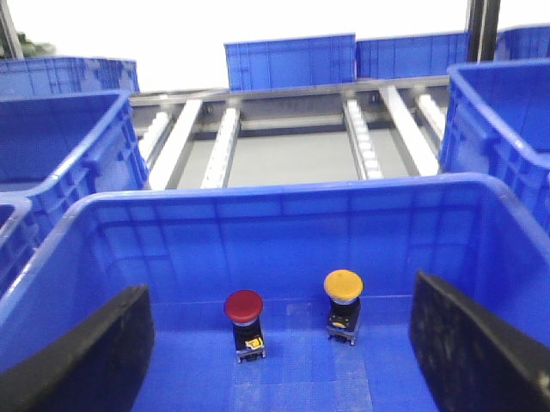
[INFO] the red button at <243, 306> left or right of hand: Left
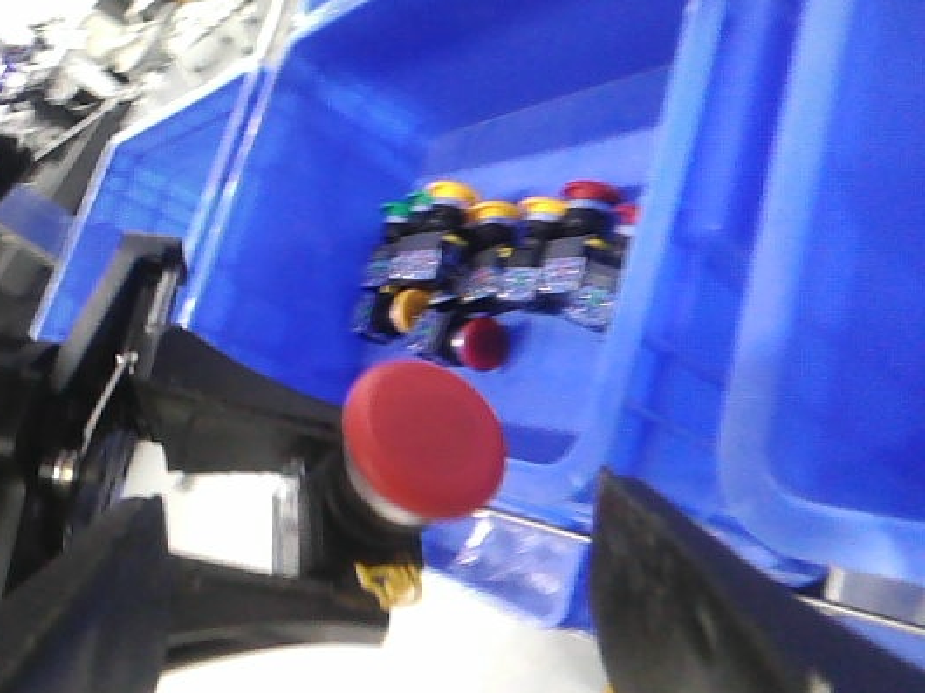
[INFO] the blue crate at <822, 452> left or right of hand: Right
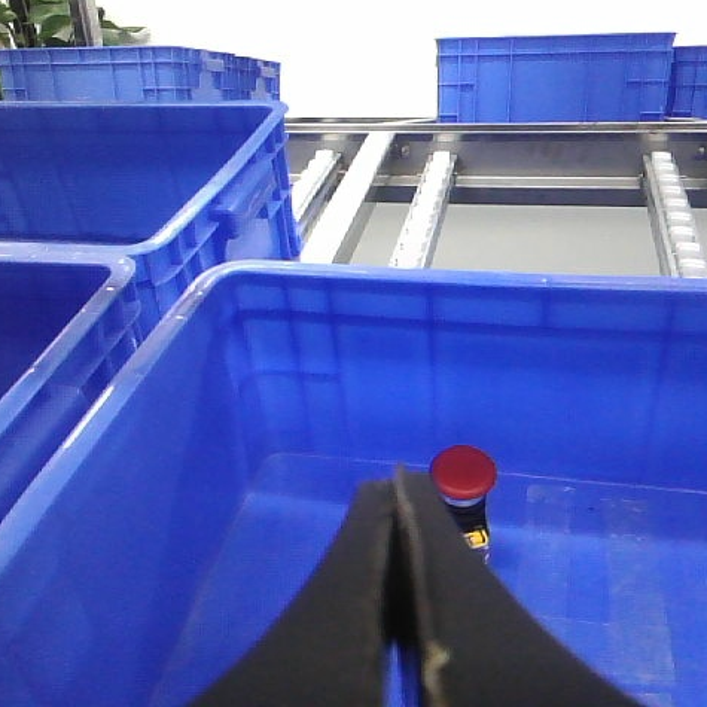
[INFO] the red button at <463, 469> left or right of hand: Right
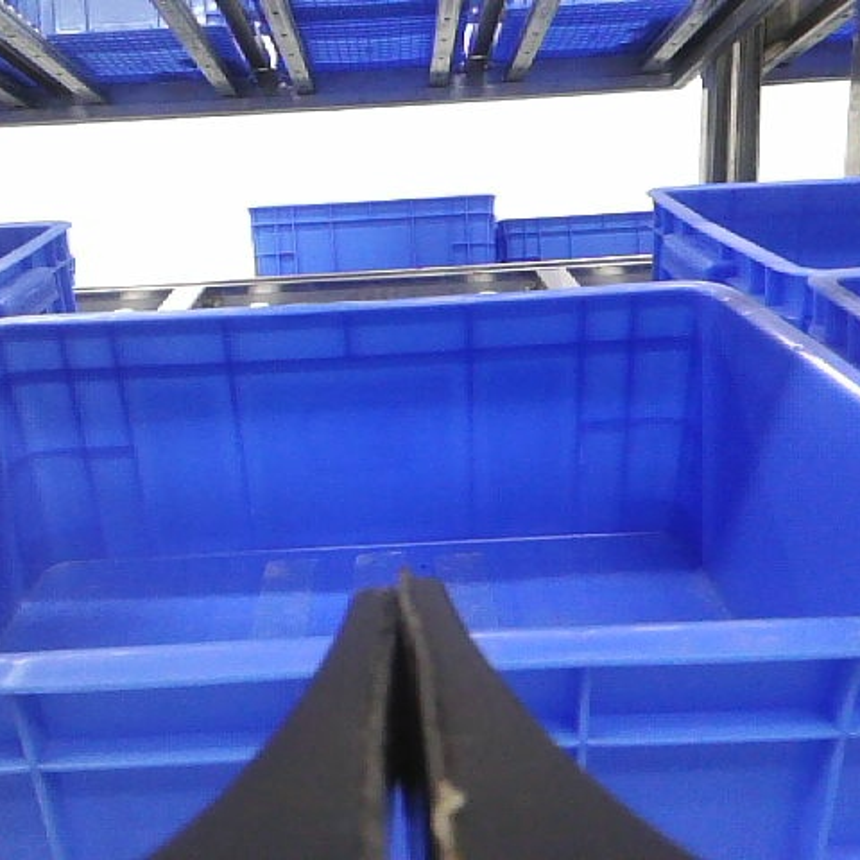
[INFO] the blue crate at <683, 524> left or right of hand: Right
